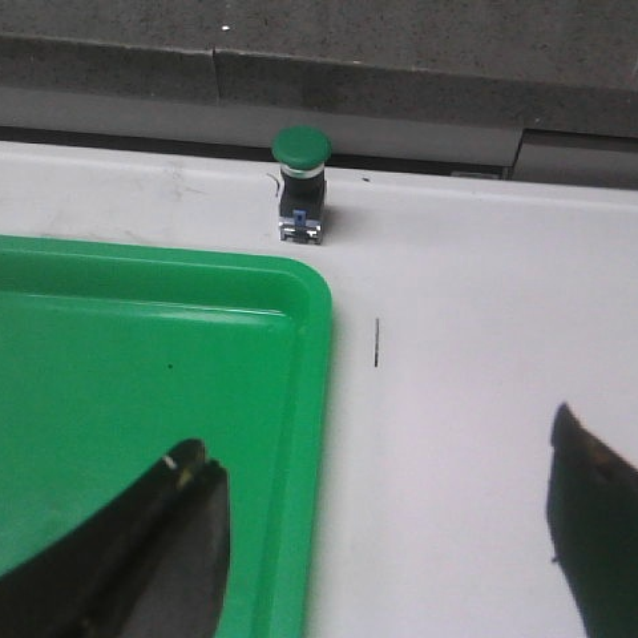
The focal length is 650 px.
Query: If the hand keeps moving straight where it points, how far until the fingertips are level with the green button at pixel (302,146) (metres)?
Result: Still 0.327 m.
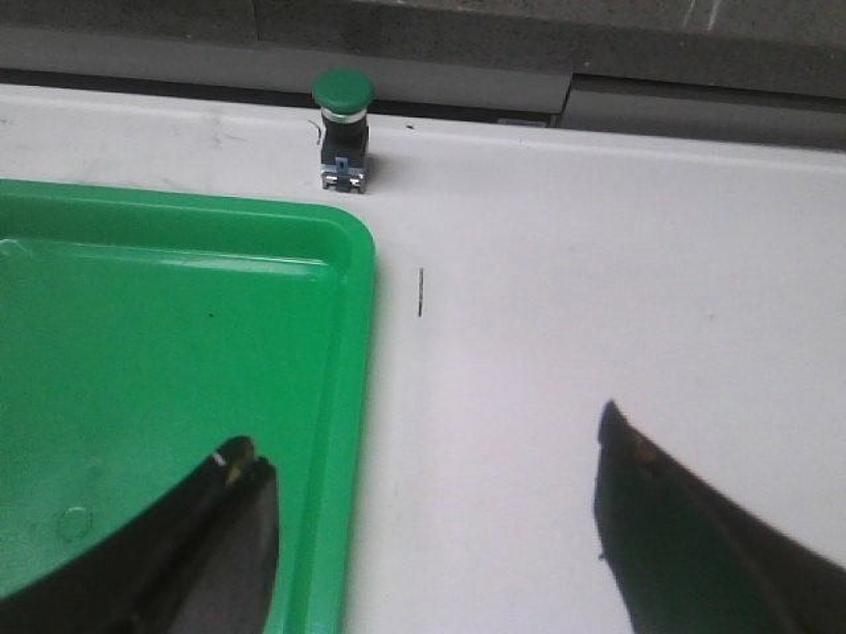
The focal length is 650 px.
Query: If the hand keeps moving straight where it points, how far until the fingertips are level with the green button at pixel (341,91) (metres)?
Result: Still 0.323 m.
